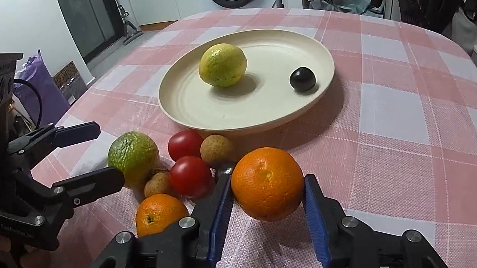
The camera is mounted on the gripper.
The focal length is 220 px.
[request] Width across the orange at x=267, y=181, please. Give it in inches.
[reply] 1.4 inches
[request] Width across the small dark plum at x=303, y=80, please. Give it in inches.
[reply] 1.0 inches
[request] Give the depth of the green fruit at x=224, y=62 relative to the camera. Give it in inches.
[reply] 8.4 inches
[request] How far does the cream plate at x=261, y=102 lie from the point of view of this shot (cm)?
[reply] 22.0 centimetres
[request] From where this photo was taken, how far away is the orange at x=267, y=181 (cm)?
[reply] 10.4 centimetres
